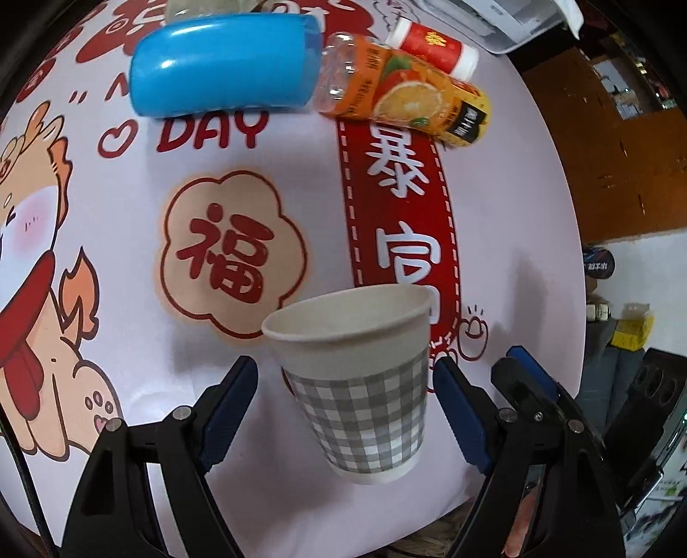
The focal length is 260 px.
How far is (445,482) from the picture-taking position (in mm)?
183

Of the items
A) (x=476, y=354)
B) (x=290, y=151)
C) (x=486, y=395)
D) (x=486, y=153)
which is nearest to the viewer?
(x=486, y=395)

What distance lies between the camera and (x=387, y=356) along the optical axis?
0.260 ft

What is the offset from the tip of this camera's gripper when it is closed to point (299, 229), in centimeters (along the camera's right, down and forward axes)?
(-2.3, -6.9, 1.3)

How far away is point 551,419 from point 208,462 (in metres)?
0.146

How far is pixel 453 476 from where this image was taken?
18.8 cm

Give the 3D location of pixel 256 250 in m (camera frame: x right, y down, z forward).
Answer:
(-0.045, -0.022, 0.133)

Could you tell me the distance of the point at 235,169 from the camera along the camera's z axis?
12.9 centimetres

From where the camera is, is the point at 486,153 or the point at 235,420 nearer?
the point at 235,420

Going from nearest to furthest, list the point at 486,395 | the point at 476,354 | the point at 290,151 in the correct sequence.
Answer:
1. the point at 486,395
2. the point at 290,151
3. the point at 476,354

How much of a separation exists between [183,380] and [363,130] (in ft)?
0.640

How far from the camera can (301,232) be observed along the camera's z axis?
0.144 m

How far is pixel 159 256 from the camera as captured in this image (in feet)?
0.366

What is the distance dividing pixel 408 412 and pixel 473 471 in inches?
8.22

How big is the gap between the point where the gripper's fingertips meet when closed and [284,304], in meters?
0.041

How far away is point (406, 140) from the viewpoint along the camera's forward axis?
180 mm

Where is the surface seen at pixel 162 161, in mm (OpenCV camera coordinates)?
(-102, -74, 111)

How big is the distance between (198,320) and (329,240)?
0.279 ft

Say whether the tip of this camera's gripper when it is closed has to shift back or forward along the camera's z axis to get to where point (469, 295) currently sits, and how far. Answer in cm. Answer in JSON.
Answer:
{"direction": "forward", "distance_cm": 6.6}

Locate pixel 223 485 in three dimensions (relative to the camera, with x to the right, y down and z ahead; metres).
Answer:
(-0.071, 0.116, 0.114)

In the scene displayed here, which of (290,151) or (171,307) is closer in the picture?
(171,307)

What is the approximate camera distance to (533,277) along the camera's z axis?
25.2 centimetres

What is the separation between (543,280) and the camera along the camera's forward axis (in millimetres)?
264

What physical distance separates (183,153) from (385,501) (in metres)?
0.278

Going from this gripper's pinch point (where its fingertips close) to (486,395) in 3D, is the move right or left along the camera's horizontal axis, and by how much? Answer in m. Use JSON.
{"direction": "right", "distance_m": 0.053}

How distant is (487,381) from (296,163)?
23.4 cm
